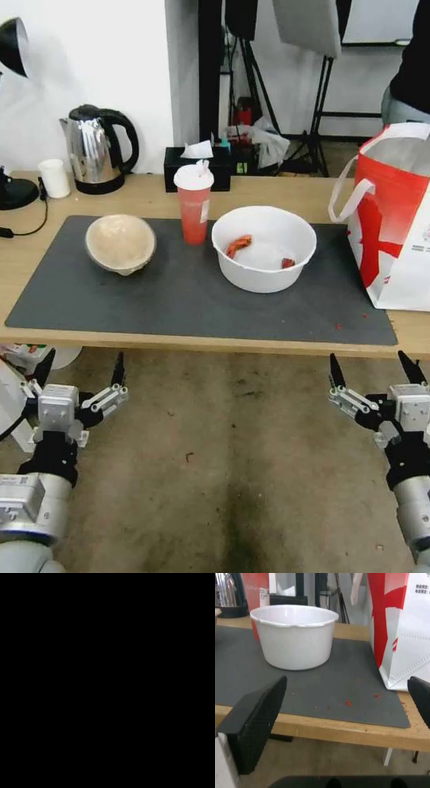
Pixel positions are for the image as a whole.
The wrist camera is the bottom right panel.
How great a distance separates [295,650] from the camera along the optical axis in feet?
1.125

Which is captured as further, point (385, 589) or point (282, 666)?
point (282, 666)

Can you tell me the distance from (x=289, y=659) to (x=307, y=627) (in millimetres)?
77

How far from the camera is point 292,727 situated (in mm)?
244

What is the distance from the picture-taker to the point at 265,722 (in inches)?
3.56

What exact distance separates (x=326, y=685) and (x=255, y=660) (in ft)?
0.703

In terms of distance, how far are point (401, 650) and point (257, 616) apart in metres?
0.372

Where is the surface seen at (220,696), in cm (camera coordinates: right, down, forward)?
(-19.1, 2.3, 28.7)

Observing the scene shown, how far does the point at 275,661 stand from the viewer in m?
0.369

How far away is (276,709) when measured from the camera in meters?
0.105

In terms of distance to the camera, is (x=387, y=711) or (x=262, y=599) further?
(x=262, y=599)

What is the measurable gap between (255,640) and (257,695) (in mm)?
505

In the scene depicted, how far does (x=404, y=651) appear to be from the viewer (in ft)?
0.922

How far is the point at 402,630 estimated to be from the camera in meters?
0.271

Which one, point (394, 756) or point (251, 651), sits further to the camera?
point (394, 756)

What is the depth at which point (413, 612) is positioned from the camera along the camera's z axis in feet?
0.840

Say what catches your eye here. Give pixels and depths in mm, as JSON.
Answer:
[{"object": "large white bowl", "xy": [294, 636], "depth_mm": 323}]

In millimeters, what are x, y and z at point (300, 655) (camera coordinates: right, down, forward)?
(-51, -46, 351)
